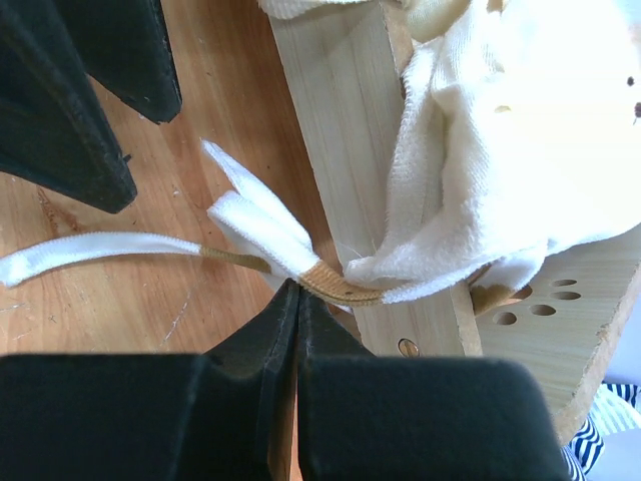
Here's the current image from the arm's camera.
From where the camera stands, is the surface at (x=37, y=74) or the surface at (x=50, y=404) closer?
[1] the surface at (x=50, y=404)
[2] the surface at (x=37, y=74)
[1]
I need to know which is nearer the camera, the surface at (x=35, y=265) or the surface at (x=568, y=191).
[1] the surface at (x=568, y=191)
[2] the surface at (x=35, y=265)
[1]
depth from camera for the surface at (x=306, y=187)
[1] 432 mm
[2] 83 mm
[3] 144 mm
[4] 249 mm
[4]
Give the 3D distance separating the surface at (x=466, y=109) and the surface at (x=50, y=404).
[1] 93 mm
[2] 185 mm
[1]
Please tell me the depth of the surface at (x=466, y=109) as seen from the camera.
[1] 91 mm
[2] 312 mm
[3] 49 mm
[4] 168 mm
[1]
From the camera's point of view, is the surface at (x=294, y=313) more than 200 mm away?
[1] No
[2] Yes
[1]
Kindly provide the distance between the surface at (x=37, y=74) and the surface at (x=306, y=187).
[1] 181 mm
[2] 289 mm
[1]
